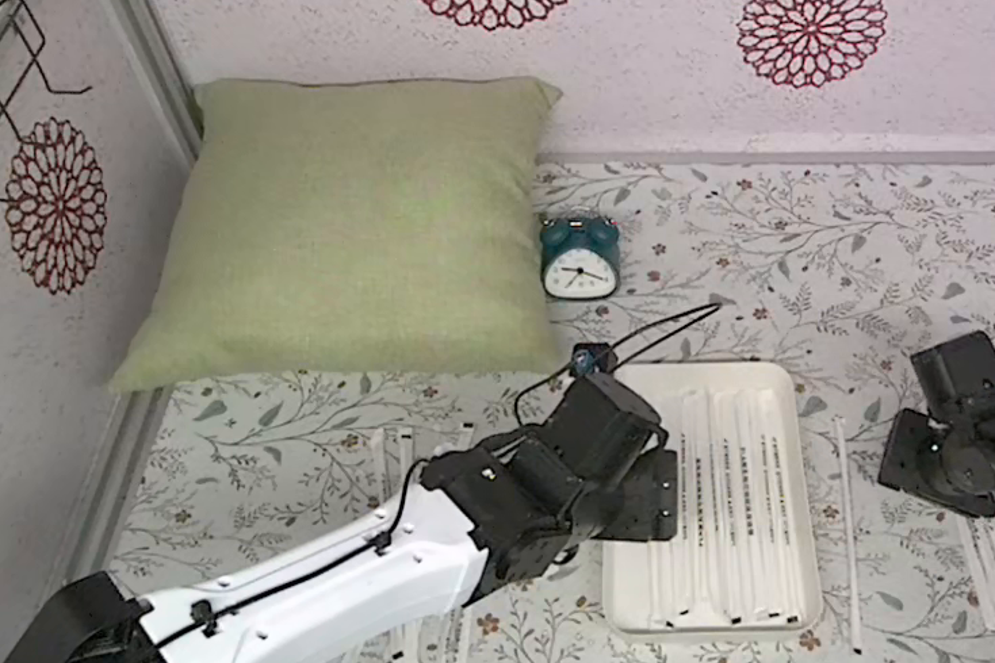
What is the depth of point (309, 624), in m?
0.49
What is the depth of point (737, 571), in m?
0.90
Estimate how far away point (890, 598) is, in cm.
89.6
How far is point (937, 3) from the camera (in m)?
1.13
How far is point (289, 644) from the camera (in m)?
0.48
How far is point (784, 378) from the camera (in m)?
1.00
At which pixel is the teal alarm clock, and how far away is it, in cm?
(581, 257), 106.9 cm
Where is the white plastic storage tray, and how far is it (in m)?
(742, 559), 0.914 m
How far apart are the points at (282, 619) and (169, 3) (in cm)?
84.4
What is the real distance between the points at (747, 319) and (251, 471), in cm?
52.5
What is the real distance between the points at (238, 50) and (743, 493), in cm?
74.8
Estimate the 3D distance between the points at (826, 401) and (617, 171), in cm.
39.2
